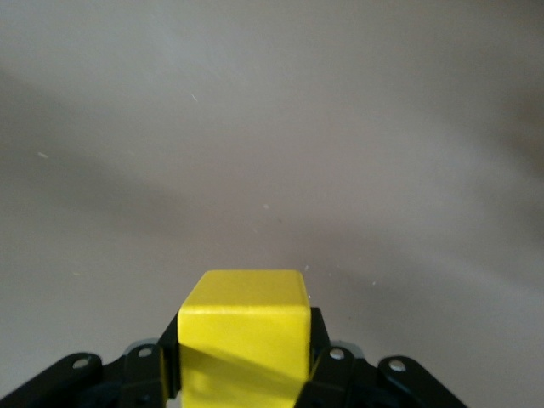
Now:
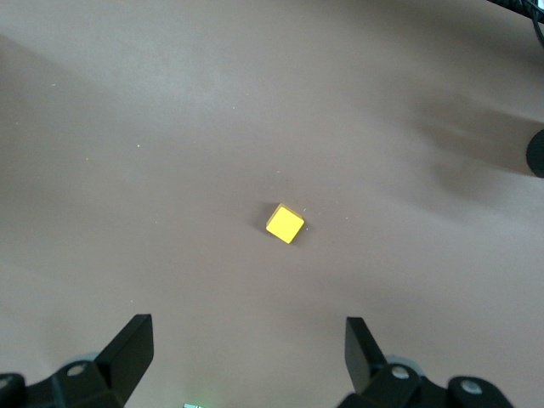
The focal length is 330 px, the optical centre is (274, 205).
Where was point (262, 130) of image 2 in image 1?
[239, 133]
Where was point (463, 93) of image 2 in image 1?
out of view
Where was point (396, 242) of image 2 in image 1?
[451, 323]
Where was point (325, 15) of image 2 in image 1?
out of view
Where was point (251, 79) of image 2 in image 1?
[221, 43]
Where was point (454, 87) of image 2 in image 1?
out of view
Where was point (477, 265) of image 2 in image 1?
out of view
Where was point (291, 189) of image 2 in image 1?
[284, 232]
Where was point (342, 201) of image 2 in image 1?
[369, 255]
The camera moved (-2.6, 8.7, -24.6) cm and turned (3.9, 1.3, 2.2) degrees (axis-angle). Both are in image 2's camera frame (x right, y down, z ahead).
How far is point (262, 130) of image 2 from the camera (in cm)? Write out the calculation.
Match in image 1: (239, 133)
Lens distortion: small
With the camera's turn undone = (239, 133) rotated by (-3.9, -1.3, -2.2) degrees = (230, 158)
Disparity in x = 230 − 262 = -32 px
Pixels from centre = 230 − 274 = -44 px
Depth = (focal length × move right − pixels from centre × move ahead) / disparity = (330 × (-2.6) − (-44) × (-24.6)) / (-32) = (-858 − 1082.4) / (-32) = -1940.4 / (-32) = 60.6 cm
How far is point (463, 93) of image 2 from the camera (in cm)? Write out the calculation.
Match in image 1: out of view, so can't triangulate
Depth ≈ 58.8 cm
